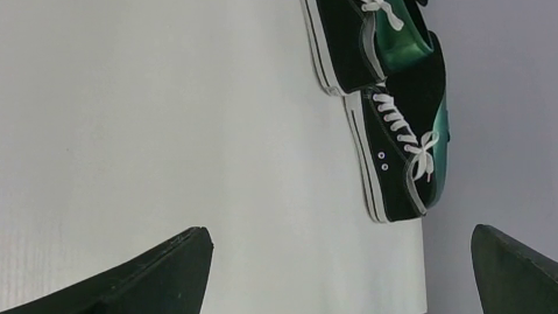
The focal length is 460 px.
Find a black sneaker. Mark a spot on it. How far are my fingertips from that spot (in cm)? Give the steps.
Where the fingertips would meet: at (339, 238), depth: about 14.9 cm
Black sneaker: at (396, 119), depth: about 65.0 cm
Forward = object depth - fingertip depth = 65.0 - 14.9 = 50.1 cm
Right of the fingertips: about 8.4 cm
Down from the fingertips: about -10.4 cm
Distance = sqrt(forward^2 + right^2 + down^2) = sqrt(50.1^2 + 8.4^2 + (-10.4)^2) = 51.9 cm
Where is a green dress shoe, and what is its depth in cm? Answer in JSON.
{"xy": [404, 47], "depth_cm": 68.0}
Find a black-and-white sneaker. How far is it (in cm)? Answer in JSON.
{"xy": [343, 2], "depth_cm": 58.2}
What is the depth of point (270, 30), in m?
0.531
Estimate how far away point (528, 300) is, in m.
0.104
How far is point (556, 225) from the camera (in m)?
0.782
